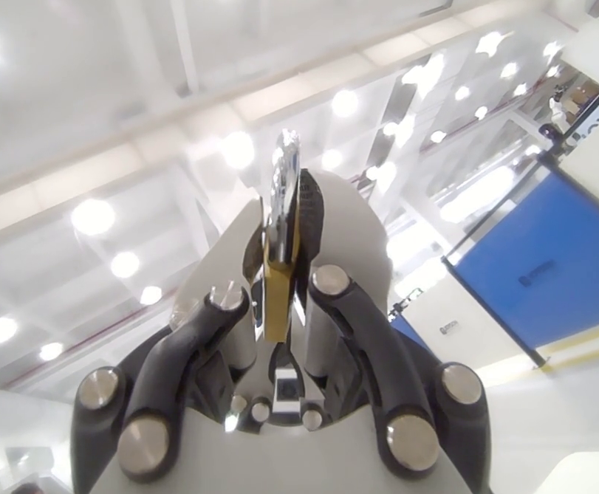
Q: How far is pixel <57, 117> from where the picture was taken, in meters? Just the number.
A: 3.04
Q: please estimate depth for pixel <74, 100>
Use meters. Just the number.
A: 3.06
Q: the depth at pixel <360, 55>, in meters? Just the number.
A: 4.16
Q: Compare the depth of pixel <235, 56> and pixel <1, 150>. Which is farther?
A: pixel <235, 56>
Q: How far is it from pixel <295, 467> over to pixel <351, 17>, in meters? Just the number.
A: 4.86
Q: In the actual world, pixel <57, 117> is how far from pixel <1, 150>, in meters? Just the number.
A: 0.54
